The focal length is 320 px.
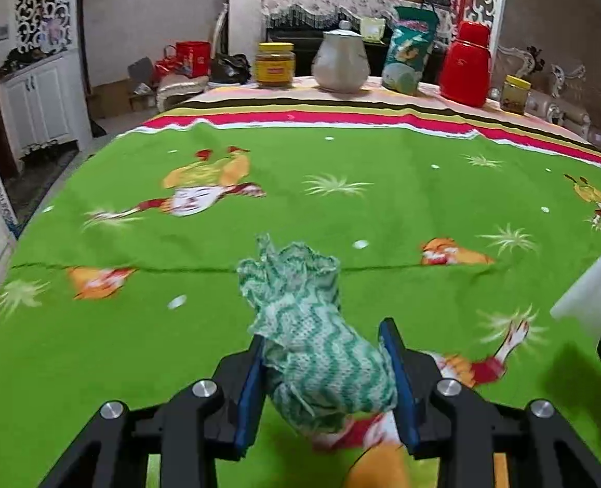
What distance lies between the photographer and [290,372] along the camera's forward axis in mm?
87

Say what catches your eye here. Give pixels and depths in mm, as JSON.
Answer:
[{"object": "white pitcher", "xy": [342, 61], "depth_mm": 594}, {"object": "green cartoon tablecloth", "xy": [380, 177], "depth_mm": 349}, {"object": "red thermos", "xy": [466, 63], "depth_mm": 650}, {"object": "crumpled green-and-white cloth", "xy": [313, 329], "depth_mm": 95}, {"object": "yellow-lidded jar", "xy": [276, 63], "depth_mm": 636}, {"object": "green snack bag", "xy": [409, 48], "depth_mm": 645}]

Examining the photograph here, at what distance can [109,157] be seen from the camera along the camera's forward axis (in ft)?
1.281

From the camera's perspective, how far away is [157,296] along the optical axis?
209 millimetres

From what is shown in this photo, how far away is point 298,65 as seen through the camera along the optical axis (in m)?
1.956

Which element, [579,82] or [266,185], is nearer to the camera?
[266,185]

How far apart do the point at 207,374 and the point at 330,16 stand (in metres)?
2.483

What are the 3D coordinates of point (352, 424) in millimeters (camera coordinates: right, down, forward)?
(25, 93, 145)

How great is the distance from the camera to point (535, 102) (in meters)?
2.249

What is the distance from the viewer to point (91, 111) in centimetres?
299.9

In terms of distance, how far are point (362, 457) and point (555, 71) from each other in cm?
433.7

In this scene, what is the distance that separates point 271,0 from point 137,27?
208.5cm

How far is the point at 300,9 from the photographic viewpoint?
184.9cm

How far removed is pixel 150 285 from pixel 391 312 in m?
0.172

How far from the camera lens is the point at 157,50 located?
9.699 ft

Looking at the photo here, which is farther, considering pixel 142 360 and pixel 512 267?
pixel 512 267

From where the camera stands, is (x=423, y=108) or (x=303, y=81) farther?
(x=303, y=81)

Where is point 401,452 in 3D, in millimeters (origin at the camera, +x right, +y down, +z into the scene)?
(48, 105, 130)
